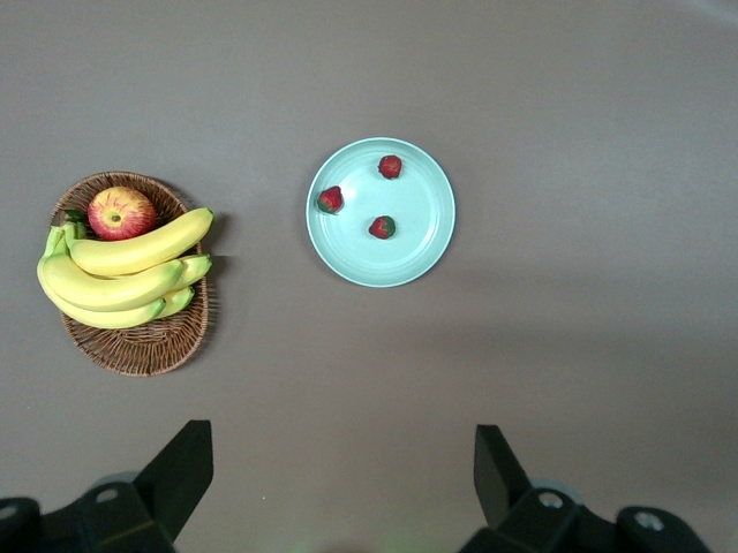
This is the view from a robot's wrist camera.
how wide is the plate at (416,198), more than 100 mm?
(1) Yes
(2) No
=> 1
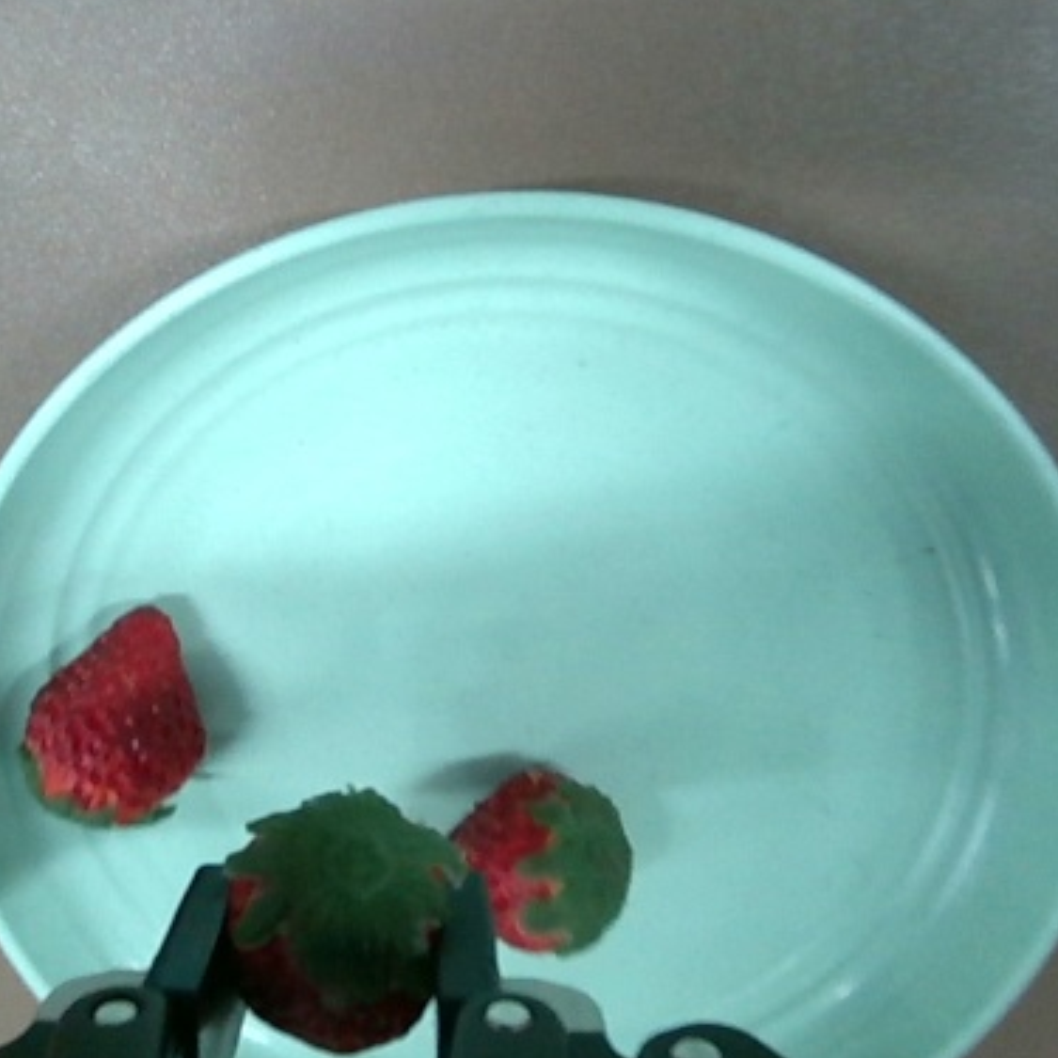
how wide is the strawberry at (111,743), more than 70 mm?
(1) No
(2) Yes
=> 1
